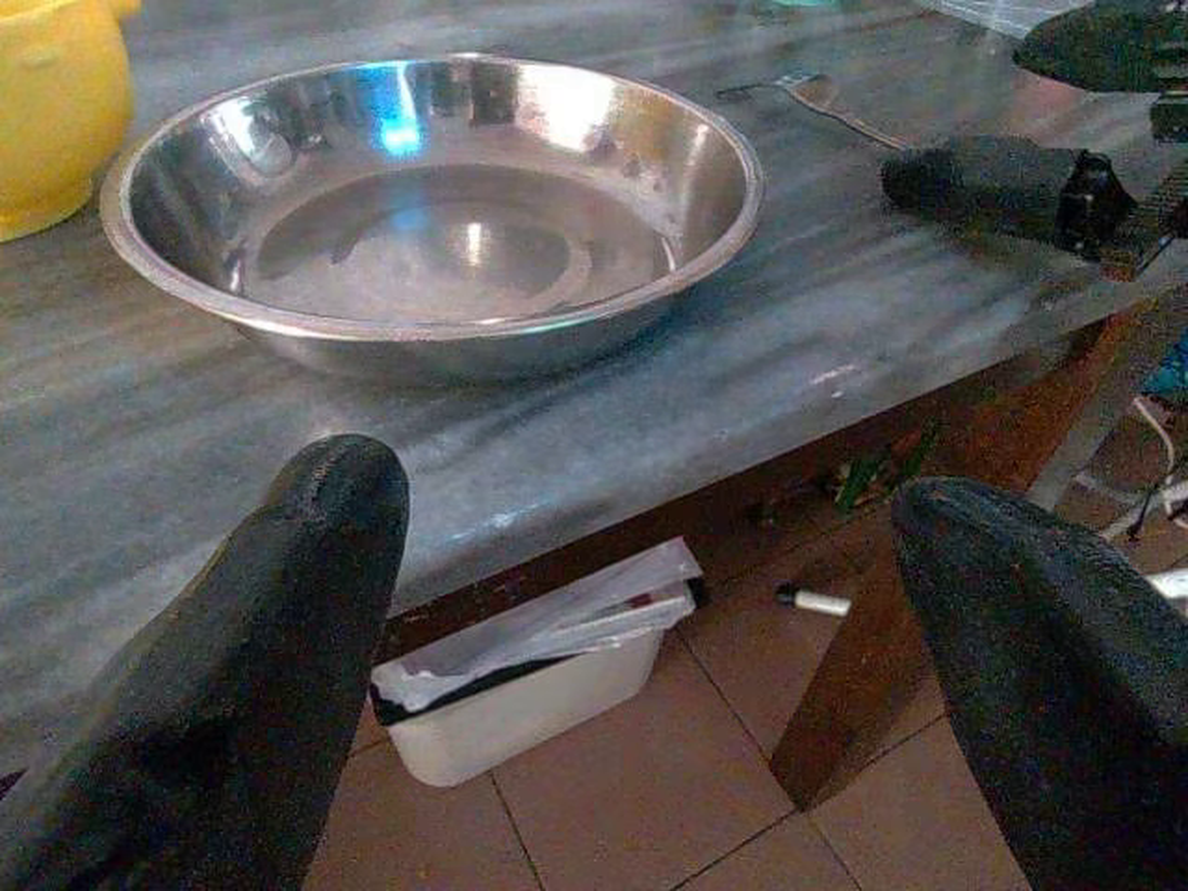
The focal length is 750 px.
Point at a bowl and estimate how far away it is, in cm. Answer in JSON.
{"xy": [431, 195], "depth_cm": 23.7}
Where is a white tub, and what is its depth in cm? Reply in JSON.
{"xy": [529, 684], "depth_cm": 67.4}
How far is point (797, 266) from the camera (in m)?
0.23
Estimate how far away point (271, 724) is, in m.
0.06
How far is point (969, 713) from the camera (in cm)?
8.2
